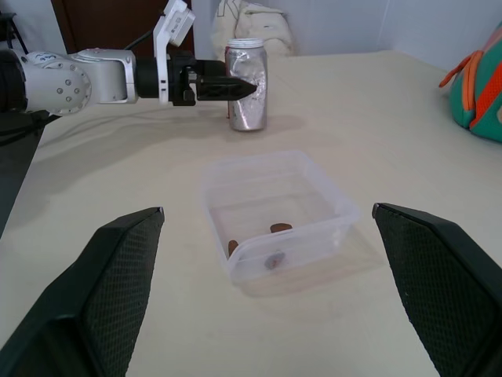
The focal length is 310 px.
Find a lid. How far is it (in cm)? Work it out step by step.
Pixel: (239, 42)
Opposite edges: (228, 43), (263, 43)
Apparent size = 263 - 228 = 35 px
Real size ≈ 4.1 cm
Depth = focal length · real size / apparent size = 310 · 4.1 / 35 = 36.3 cm
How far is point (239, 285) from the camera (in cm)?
23.6
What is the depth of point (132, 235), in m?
0.08
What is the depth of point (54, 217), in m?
0.29
